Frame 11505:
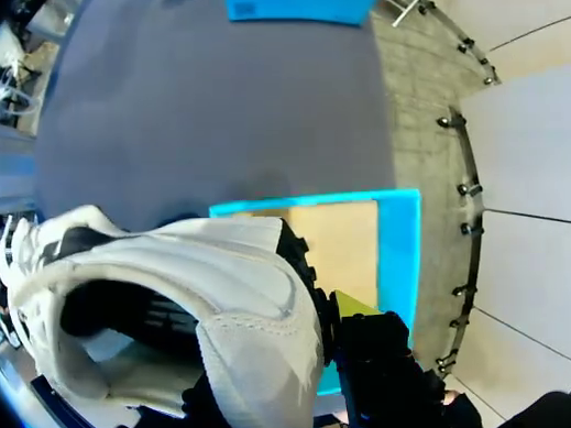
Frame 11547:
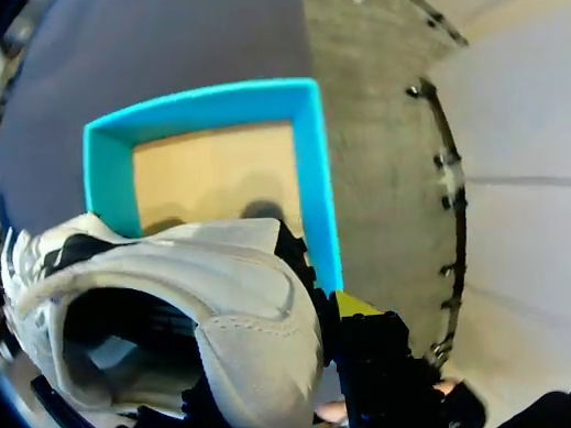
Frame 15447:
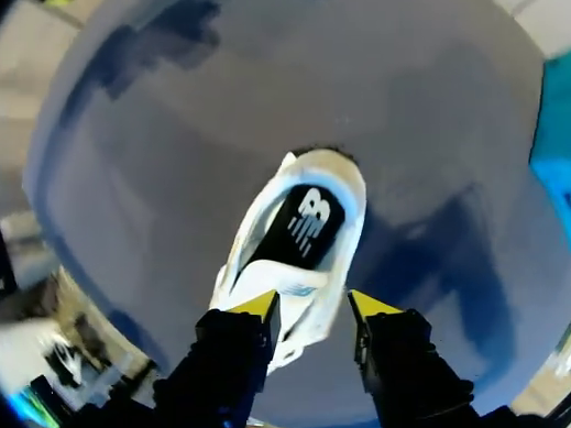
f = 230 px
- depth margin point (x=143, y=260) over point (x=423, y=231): 1.6 inches
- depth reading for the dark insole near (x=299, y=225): 8.3 inches
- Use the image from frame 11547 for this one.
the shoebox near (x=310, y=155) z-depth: 11.3 inches
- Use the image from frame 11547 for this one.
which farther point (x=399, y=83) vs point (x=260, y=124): point (x=399, y=83)
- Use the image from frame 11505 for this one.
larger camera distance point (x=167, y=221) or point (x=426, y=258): point (x=426, y=258)
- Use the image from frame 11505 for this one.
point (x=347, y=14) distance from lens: 13.9 inches
